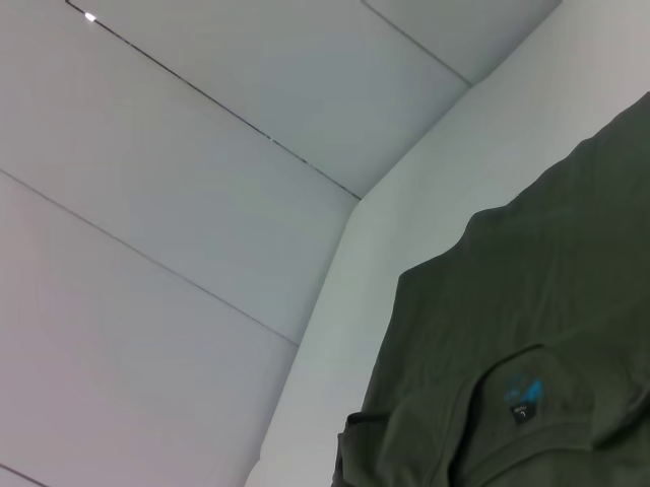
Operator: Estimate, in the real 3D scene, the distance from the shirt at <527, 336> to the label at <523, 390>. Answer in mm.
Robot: 52 mm
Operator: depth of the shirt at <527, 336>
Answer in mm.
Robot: 501 mm
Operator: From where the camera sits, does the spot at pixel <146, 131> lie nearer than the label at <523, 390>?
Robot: no
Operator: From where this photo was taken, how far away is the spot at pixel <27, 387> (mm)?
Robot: 893 mm
